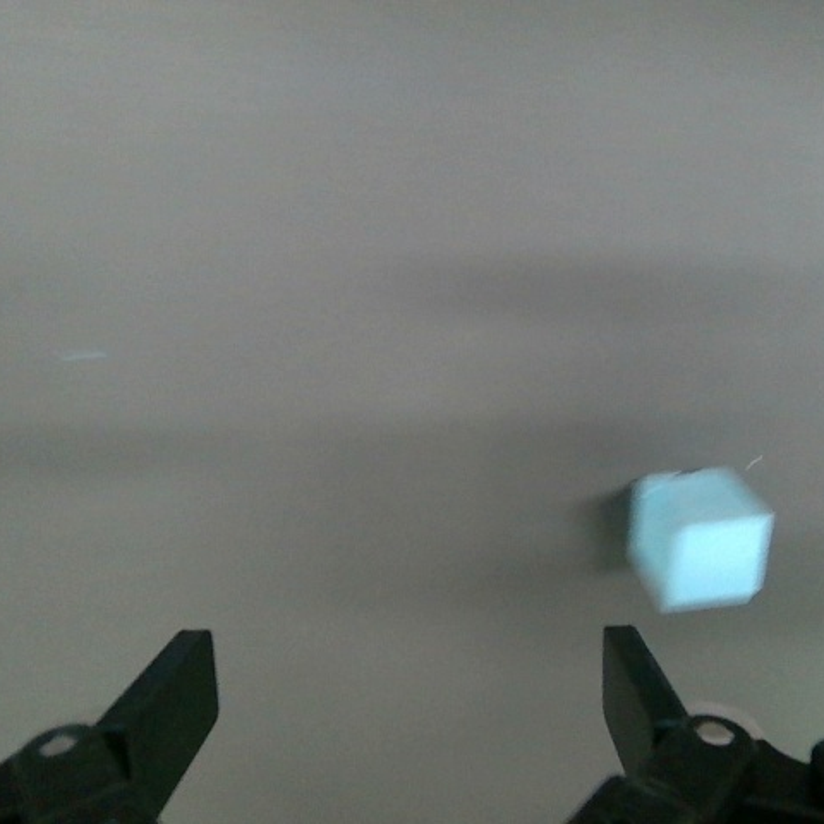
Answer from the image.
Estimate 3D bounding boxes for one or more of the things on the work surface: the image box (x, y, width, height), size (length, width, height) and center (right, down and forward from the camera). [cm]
light blue cube: [627, 467, 147, 146]; [6.5, 6.4, 6.5]; [17.7, 7.7, 41.0] cm

